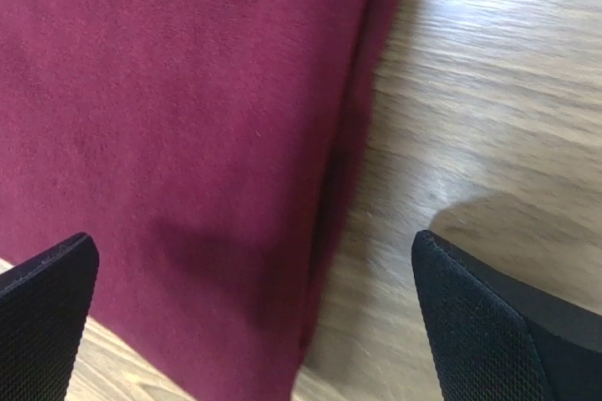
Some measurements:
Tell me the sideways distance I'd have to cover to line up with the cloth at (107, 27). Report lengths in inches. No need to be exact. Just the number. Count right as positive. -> -2
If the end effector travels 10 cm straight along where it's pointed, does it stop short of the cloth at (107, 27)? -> No
